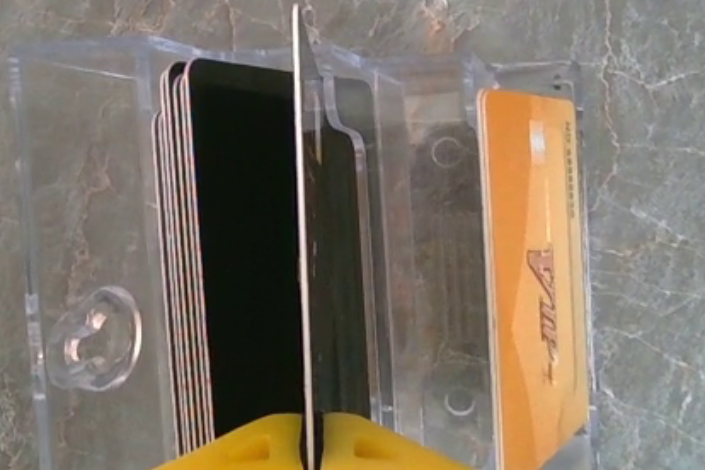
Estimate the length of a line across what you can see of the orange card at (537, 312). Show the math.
Actual span ~ 8.5 cm
Edge pixels: (525, 92), (546, 461)
Span in pixels = sqrt((546 - 525)**2 + (461 - 92)**2) = 370 px
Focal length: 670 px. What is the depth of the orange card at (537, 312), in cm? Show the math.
Distance = focal length * actual span / span in pixels = 670 * 8.5 / 370 = 15.4 cm
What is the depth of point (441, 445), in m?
0.189
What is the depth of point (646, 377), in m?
0.178
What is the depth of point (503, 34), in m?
0.182
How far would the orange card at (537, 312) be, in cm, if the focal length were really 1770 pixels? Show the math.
Distance = focal length * actual span / span in pixels = 1770 * 8.5 / 370 = 40.7 cm
